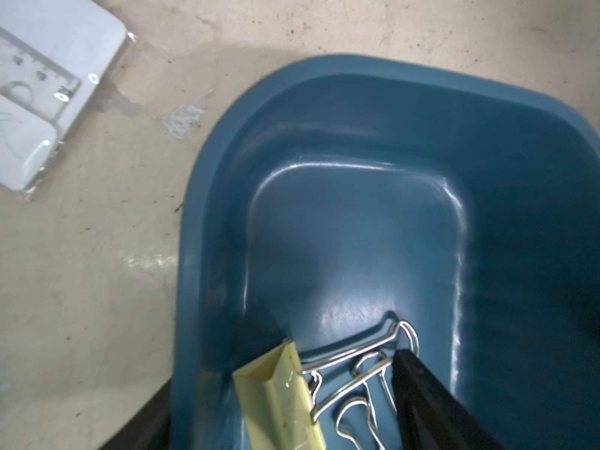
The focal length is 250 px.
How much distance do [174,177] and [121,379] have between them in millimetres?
90

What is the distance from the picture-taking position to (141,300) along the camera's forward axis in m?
0.12

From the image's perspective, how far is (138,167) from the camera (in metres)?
0.12

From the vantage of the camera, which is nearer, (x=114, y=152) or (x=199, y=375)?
(x=199, y=375)

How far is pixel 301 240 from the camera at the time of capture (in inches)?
5.08

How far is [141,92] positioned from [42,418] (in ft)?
0.46

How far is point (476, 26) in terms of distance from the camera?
14.8 centimetres

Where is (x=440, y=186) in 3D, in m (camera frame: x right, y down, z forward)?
(0.081, -0.021, 0.142)

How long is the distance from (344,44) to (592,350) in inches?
6.87

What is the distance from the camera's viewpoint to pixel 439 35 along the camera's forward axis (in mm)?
144

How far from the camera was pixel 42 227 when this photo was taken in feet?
0.37

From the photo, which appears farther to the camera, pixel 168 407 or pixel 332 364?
pixel 332 364

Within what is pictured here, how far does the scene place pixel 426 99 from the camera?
8.4cm

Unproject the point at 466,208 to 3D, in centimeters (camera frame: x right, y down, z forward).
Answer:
(9.7, -0.9, 14.2)

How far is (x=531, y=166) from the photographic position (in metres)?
0.11

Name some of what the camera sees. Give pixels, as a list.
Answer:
- small yellow clip (277, 402)

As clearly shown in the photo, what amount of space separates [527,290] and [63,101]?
0.741ft

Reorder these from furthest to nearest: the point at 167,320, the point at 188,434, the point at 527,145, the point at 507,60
the point at 507,60
the point at 167,320
the point at 527,145
the point at 188,434
